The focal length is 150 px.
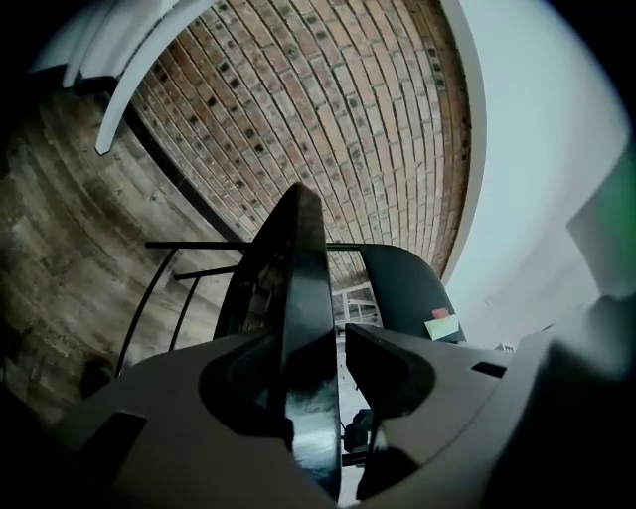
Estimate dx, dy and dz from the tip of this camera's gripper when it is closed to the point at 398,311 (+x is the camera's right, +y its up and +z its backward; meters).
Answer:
(0.152, -0.061, -0.152)

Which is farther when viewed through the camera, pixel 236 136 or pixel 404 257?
pixel 236 136

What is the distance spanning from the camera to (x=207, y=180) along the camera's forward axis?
577 millimetres

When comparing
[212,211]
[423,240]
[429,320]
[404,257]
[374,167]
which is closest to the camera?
[429,320]

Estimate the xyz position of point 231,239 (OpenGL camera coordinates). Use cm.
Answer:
(-51.7, 8.7, -82.6)

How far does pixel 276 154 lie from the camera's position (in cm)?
53.2

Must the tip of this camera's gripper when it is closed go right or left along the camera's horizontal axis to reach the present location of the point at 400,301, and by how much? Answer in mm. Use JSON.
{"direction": "right", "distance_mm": 161}

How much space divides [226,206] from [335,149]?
59.1 cm

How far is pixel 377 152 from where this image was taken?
20.97 inches

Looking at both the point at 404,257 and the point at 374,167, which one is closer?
the point at 404,257

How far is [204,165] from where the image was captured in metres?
0.52

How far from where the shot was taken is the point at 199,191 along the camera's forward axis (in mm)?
607

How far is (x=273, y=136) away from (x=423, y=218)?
88.6 cm

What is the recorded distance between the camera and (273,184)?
62.5cm

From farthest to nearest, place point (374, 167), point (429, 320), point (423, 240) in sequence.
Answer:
point (423, 240) → point (374, 167) → point (429, 320)

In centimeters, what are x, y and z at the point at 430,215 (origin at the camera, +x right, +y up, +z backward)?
(67.6, 22.9, -75.5)

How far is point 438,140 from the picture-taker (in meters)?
0.46

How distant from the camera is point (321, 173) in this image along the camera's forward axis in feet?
1.97

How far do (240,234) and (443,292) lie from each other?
93.7cm

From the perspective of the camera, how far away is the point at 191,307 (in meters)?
0.52

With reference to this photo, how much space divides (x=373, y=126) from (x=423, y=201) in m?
0.48

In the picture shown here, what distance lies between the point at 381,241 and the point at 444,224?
459 mm

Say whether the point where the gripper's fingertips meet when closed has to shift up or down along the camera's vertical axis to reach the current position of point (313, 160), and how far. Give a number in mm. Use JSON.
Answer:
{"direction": "up", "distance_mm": 436}

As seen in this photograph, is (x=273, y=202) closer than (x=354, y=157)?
No

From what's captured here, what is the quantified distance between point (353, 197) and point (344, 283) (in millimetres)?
753

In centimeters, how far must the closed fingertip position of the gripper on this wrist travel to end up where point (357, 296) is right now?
102.6

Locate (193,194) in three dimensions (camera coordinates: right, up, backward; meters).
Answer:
(-0.628, 0.301, -0.604)
